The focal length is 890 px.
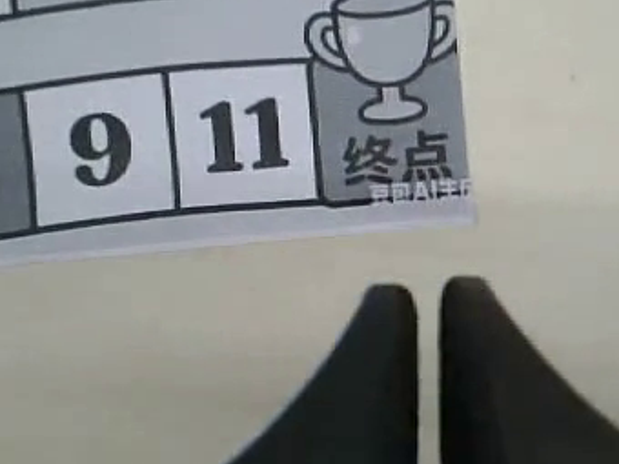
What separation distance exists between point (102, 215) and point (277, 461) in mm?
232

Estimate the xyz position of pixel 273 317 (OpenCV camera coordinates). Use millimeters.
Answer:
(-11, 27, 294)

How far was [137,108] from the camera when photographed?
292 millimetres

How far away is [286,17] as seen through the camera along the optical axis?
0.283 m

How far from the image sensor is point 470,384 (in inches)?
3.49

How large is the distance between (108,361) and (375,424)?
233 millimetres

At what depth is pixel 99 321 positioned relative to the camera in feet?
0.988

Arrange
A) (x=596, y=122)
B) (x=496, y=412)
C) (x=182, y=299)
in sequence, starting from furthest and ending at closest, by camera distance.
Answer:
(x=182, y=299), (x=596, y=122), (x=496, y=412)

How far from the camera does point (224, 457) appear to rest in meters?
0.301

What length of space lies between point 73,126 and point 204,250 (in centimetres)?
5.8

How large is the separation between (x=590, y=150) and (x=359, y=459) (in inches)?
8.74

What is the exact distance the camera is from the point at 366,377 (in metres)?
0.090

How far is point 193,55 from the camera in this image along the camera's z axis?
28.8 centimetres

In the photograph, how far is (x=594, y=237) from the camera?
279 mm

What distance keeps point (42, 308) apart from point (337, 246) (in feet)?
0.318

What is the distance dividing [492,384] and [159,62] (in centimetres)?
22.3

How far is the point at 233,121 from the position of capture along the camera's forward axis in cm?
28.9

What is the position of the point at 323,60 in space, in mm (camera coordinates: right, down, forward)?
(4, -54, 283)

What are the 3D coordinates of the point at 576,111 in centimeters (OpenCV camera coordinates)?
(8.4, -3.8, 27.5)

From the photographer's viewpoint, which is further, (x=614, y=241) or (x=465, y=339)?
(x=614, y=241)

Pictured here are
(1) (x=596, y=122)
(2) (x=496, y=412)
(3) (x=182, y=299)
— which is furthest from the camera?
(3) (x=182, y=299)

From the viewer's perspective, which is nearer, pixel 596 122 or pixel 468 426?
pixel 468 426

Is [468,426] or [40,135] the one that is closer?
[468,426]
